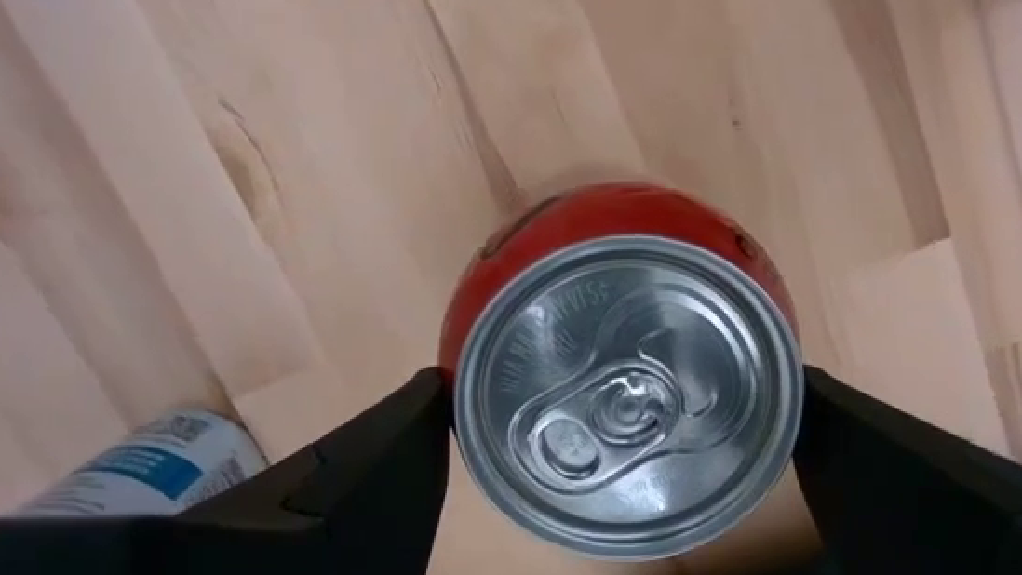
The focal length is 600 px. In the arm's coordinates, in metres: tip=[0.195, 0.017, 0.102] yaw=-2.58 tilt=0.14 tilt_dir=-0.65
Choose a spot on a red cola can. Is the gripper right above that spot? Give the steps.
Red cola can: pixel (622, 387)
Where the gripper would land: (631, 391)
Gap right in the picture ~ -0.002 m
Gap up in the picture ~ 0.006 m
Picture right, in the arm's axes = (cos(yaw), sin(yaw)) = (cos(-2.58), sin(-2.58)) = (-0.846, -0.533)
Picture up, in the arm's axes = (-sin(yaw), cos(yaw)) = (0.533, -0.846)
Move = gap right * picture right + gap up * picture up = -0.002 * (-0.846, -0.533) + 0.006 * (0.533, -0.846) = (0.005, -0.004) m
Target = tip + move = (0.195, 0.017) + (0.005, -0.004) = (0.200, 0.013) m
Length of the move = sqrt(0.005**2 + (-0.004)**2) = 0.006 m
Lined up (within 0.02 m)? 0.006 < 0.02, so yes
